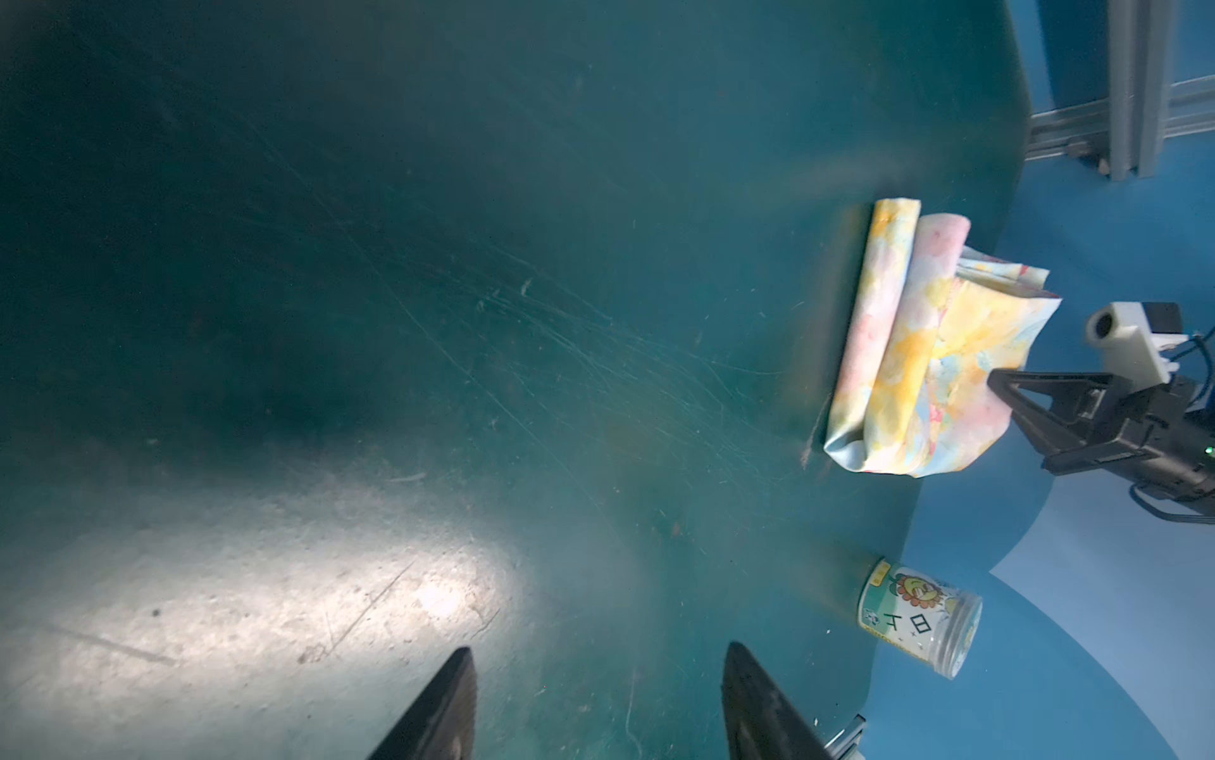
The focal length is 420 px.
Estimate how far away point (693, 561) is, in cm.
24.8
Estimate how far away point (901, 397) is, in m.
0.299
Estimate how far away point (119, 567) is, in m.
0.101
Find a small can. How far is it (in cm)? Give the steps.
Pixel: (913, 610)
Edges: (903, 650), (932, 578)
Span in pixels = sqrt((932 - 903)**2 + (650 - 578)**2) = 78 px
Actual span ~ 7.5 cm
Depth = focal length * actual span / span in pixels = 420 * 7.5 / 78 = 40.4 cm
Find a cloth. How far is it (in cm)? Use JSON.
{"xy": [900, 431], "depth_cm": 30.1}
